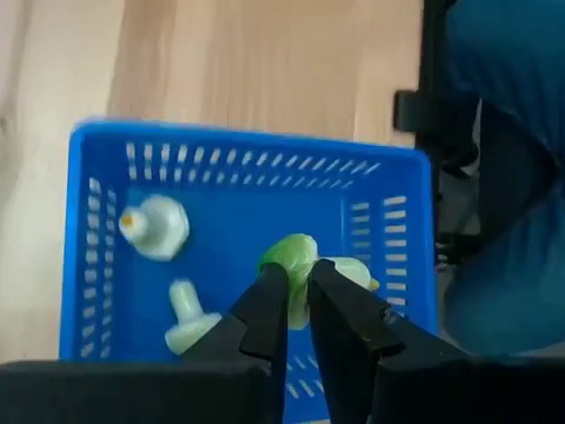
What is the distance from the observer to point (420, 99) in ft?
0.839

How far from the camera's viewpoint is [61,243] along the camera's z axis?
0.579 feet

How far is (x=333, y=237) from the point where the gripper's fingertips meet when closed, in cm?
11.6

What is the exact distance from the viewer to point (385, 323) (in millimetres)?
69

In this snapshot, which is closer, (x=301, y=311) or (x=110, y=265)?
(x=301, y=311)

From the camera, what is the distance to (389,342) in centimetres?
6.2

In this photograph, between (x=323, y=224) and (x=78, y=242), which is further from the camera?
(x=323, y=224)

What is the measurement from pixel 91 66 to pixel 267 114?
0.096 m

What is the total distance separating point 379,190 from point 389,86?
8.8 centimetres

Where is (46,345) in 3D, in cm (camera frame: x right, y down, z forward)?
(-11.1, 6.3, 17.1)

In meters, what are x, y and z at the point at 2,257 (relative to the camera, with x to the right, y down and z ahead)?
(-0.130, 0.021, 0.167)

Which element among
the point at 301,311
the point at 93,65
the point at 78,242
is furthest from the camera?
the point at 93,65

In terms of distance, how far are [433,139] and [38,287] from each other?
0.242 meters

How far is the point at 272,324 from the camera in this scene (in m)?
0.068

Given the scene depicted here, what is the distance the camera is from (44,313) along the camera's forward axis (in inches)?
6.75

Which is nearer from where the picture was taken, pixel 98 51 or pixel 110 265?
pixel 110 265

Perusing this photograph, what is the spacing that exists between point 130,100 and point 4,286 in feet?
0.356

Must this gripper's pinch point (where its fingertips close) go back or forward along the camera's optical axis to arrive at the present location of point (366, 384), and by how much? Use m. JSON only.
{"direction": "back", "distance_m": 0.048}

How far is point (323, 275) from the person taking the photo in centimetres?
9.3

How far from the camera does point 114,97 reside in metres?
0.191

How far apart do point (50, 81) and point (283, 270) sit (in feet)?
0.535

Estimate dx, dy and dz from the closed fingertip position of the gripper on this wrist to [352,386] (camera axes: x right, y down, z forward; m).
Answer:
(0.010, 0.011, -0.041)

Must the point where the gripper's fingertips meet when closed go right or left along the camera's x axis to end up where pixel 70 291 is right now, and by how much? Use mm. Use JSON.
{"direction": "left", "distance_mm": 75}

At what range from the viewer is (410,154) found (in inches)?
6.91

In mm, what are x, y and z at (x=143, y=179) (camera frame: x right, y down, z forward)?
(-67, -16, 180)

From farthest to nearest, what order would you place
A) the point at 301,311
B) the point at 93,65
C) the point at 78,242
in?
1. the point at 93,65
2. the point at 78,242
3. the point at 301,311

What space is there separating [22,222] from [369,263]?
175 mm
